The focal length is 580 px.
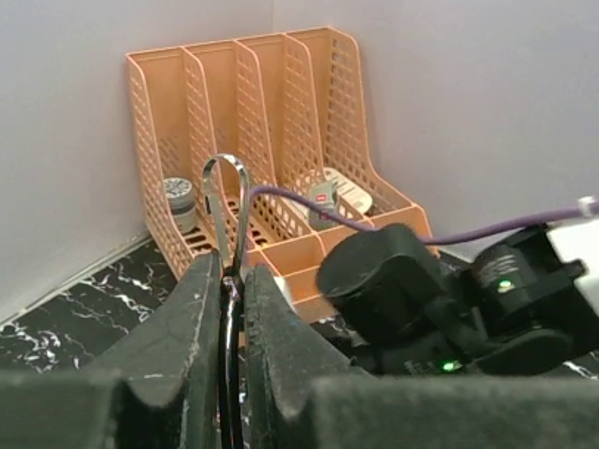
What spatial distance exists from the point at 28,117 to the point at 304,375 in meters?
0.71

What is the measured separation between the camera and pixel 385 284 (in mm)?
363

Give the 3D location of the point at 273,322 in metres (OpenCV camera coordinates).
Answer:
(-0.004, 0.016, 0.098)

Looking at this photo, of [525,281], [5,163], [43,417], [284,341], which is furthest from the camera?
[5,163]

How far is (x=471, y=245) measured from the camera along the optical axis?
90.4cm

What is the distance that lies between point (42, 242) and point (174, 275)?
0.19 metres

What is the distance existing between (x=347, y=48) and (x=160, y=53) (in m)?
0.28

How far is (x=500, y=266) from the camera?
0.38m

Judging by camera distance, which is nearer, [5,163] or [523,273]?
[523,273]

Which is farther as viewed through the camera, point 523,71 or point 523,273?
point 523,71

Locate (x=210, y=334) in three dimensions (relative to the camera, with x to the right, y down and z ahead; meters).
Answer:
(-0.015, 0.018, 0.094)

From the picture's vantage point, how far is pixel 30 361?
0.67 metres

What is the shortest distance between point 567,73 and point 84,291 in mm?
672

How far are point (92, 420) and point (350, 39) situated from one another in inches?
34.99

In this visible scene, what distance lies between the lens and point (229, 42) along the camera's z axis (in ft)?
2.71

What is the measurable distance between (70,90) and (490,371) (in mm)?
600

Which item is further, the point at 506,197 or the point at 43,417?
the point at 506,197

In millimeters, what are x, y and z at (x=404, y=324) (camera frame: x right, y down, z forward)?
(66, 63, 379)

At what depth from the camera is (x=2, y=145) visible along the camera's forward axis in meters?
0.67

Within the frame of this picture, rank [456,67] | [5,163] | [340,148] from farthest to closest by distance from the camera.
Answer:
[340,148] > [456,67] > [5,163]

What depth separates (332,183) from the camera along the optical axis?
85.7 cm

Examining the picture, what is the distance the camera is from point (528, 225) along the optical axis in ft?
1.31

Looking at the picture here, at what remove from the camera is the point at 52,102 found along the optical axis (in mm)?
702
